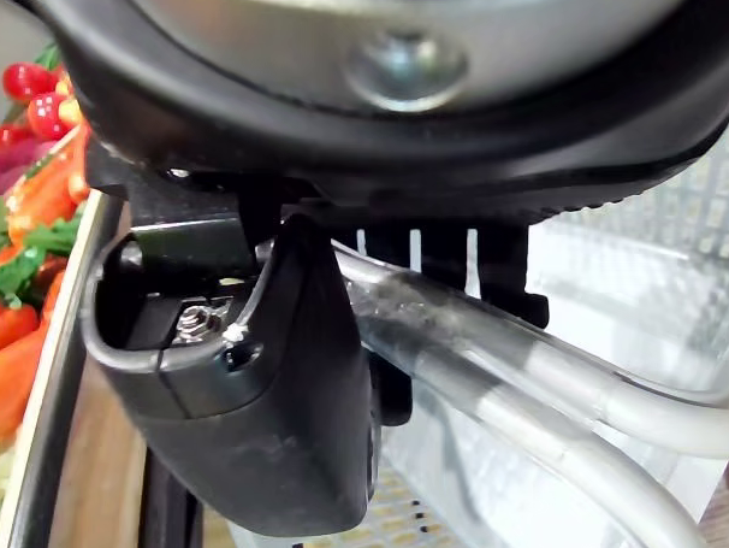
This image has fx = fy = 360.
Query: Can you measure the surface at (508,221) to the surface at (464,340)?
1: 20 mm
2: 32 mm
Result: 2
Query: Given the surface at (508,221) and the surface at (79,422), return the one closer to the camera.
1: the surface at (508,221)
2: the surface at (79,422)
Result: 1
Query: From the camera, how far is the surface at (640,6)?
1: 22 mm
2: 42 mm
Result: 2
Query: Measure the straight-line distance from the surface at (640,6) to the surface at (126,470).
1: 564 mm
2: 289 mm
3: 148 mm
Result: 2
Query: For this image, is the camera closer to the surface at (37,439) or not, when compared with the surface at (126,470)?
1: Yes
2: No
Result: 1
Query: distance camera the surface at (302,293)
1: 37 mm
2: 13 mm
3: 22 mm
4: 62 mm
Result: 4
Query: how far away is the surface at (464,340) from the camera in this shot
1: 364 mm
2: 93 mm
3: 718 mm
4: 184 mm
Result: 2
